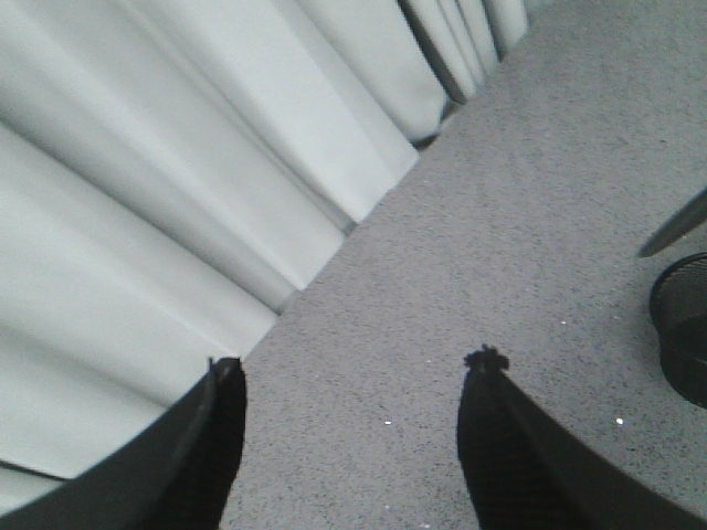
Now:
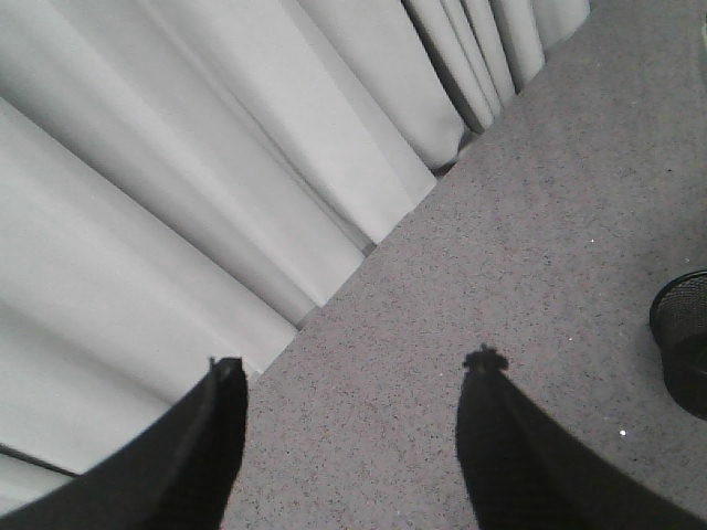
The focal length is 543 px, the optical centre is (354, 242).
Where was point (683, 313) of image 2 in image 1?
[683, 295]
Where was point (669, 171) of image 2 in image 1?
[663, 142]
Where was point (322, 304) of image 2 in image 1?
[302, 287]
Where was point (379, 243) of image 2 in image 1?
[360, 222]
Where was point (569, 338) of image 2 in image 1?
[561, 321]
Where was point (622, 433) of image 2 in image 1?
[619, 421]
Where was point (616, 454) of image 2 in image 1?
[614, 444]
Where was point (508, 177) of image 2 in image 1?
[494, 150]
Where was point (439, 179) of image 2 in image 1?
[421, 153]
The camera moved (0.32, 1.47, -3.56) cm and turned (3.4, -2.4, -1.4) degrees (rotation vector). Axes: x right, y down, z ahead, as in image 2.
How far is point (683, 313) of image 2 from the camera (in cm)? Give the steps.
Same point in image 1: (683, 295)
Lens distortion: small
Corrected for the turn = (683, 295) rotated by (-3.4, 2.4, 1.4) degrees = (716, 338)
Disparity in x = 716 - 683 = 33 px
Pixels from centre = 716 - 354 = 362 px
Depth = (focal length * move right - pixels from centre * move ahead) / disparity = (543 * 0.32 - 362 * (-3.56)) / 33 = (173.76 - (-1288.72)) / 33 = 1462.48 / 33 = 44.3 cm
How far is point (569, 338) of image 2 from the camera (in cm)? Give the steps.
Same point in image 1: (561, 321)
Lens distortion: small
Corrected for the turn = (561, 321) rotated by (-3.4, 2.4, 1.4) degrees = (587, 361)
Disparity in y = 361 - 338 = 23 px
Pixels from centre = 361 - 242 = 119 px
Depth = (focal length * move down - pixels from centre * move ahead) / disparity = (543 * 1.47 - 119 * (-3.56)) / 23 = (798.21 - (-423.64)) / 23 = 1221.85 / 23 = 53.1 cm
